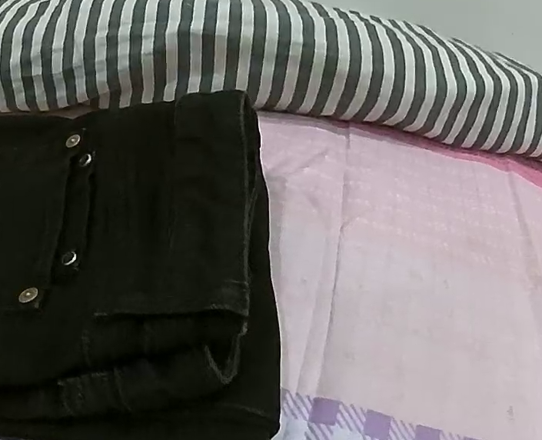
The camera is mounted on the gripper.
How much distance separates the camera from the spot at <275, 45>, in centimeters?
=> 33.2
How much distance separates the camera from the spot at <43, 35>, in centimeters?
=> 32.1
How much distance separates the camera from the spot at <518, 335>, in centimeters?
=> 23.9
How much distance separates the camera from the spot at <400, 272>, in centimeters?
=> 26.3
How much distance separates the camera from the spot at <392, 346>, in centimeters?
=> 22.3
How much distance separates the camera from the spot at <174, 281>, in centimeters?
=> 17.2
